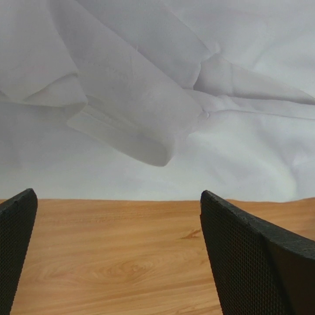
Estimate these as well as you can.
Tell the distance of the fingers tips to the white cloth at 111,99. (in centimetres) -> approx. 5.9 cm
